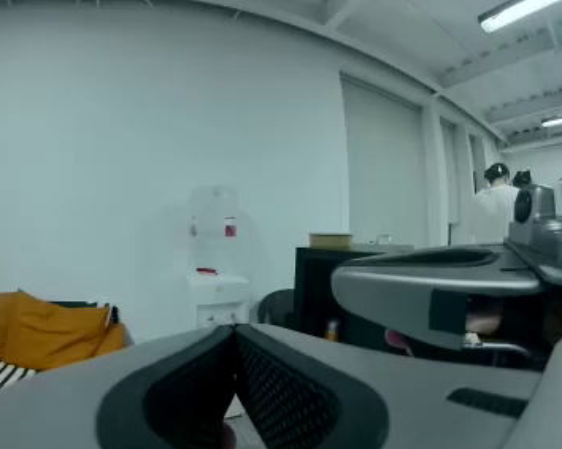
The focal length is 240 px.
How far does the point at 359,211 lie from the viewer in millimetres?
2241

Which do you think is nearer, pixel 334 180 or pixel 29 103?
pixel 29 103

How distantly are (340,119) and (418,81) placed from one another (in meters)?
1.681

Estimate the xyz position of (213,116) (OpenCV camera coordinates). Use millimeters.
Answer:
(-402, -680, 1372)

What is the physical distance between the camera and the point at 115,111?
1.063 meters

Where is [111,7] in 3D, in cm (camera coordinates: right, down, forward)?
(-103.7, -147.1, 97.7)

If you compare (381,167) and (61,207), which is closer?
(61,207)

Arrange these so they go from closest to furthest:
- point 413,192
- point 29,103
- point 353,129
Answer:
point 29,103
point 353,129
point 413,192

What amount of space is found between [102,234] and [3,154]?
2.491 feet

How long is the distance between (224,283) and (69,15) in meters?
1.973

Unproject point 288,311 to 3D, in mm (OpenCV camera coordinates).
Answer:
(59, 576, 1567)

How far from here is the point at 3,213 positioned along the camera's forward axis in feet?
2.486

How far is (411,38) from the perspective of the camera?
199.8 centimetres

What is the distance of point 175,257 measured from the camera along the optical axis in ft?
4.187

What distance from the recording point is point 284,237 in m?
1.652

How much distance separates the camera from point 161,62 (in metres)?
1.183

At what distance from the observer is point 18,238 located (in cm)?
81.1

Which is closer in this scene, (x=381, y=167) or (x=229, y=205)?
(x=229, y=205)

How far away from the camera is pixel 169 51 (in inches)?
47.40

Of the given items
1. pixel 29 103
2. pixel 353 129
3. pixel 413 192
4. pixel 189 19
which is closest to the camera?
pixel 29 103

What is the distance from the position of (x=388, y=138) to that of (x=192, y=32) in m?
2.178

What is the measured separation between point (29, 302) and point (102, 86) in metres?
1.271

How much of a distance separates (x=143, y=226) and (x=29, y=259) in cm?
69.2
